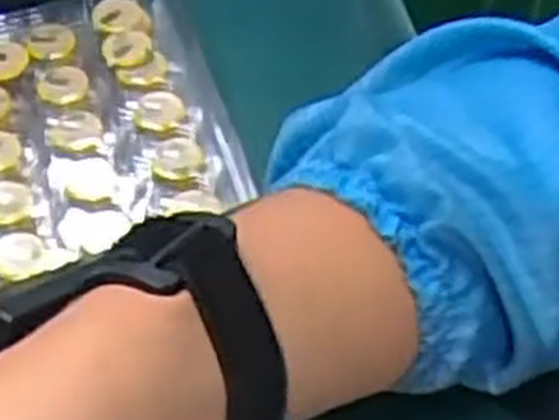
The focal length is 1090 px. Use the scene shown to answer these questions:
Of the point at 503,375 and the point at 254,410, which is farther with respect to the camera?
the point at 503,375

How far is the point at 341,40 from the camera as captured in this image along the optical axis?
1089mm

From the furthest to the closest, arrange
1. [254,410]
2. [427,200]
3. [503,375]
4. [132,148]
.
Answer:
[132,148]
[503,375]
[427,200]
[254,410]

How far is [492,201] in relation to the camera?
1.076ft

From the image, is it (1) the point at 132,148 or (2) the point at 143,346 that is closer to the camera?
(2) the point at 143,346

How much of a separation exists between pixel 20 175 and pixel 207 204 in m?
0.070

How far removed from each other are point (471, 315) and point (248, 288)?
0.273 ft

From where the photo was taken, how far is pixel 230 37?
0.994 m

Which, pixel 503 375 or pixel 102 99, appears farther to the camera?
pixel 102 99

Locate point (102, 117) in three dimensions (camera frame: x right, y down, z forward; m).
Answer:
(-0.067, -0.035, 0.412)

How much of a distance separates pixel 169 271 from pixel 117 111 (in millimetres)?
159

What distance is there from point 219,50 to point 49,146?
0.616 meters

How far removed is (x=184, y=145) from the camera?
1.313ft

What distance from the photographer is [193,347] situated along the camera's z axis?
0.854 ft

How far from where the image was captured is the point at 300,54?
1073mm

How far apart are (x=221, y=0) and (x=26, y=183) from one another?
23.14 inches

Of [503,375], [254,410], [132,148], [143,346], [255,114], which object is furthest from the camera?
[255,114]

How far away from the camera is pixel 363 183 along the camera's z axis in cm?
31.9

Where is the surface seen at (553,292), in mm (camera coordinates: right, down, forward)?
(84, 25, 342)

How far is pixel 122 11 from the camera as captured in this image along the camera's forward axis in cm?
43.7

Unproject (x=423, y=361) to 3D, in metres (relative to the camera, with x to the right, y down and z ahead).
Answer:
(0.042, 0.045, 0.328)

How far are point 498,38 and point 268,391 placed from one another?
163 millimetres

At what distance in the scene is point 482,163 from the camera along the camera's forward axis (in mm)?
330
